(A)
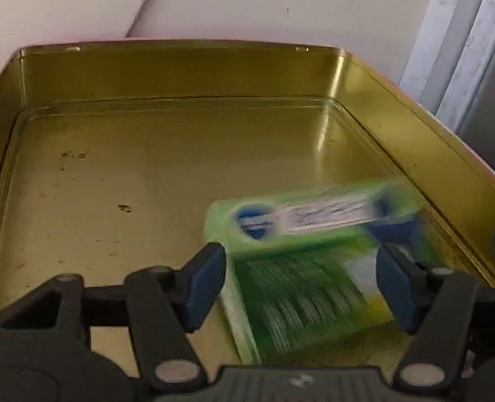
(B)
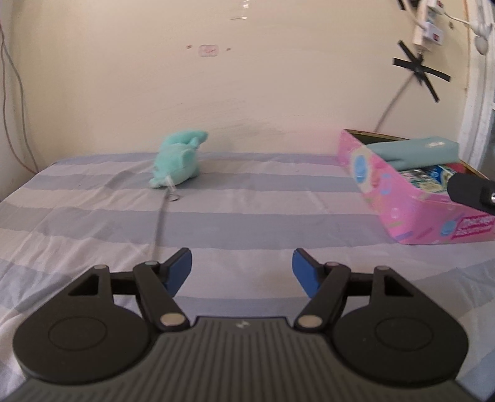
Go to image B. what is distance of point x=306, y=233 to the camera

25.4cm

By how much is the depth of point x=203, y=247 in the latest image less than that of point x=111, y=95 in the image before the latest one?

10.9cm

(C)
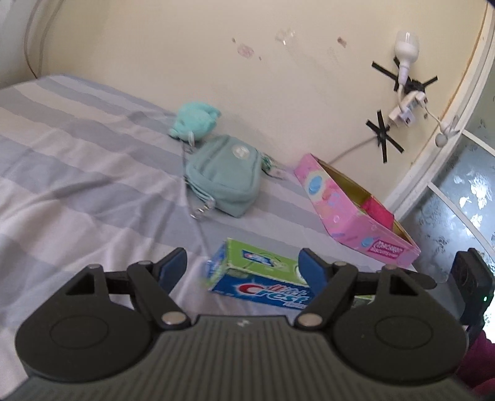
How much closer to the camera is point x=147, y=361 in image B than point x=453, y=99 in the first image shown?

46.0cm

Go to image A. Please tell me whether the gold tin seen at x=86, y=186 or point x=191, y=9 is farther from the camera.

point x=191, y=9

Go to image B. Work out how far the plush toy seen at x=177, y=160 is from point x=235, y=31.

28.6cm

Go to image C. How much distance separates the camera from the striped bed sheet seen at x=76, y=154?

21.0cm

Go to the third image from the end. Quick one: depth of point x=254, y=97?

38.3cm

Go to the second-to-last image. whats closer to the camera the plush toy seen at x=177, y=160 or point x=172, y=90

the plush toy seen at x=177, y=160

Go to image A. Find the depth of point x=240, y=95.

37.8cm

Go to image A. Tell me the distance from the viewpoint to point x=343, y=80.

38.0cm

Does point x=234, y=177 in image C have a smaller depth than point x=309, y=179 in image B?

yep

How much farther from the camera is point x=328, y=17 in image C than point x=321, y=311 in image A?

22.4cm

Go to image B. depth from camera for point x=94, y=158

44.3cm

